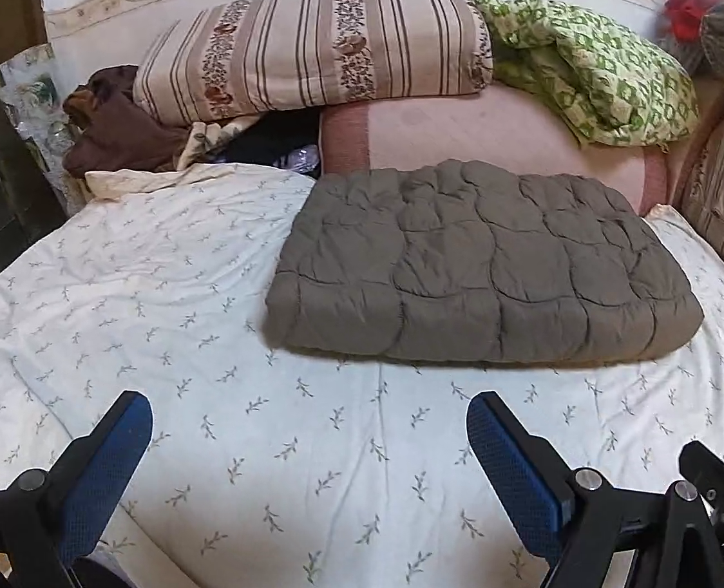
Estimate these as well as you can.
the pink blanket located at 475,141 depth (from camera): 0.745 m.
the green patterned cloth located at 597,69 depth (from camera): 0.569 m.
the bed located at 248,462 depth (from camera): 0.320 m.
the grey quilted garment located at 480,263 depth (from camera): 0.397 m.
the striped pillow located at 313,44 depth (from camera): 0.680 m.
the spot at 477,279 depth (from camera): 0.388 m.
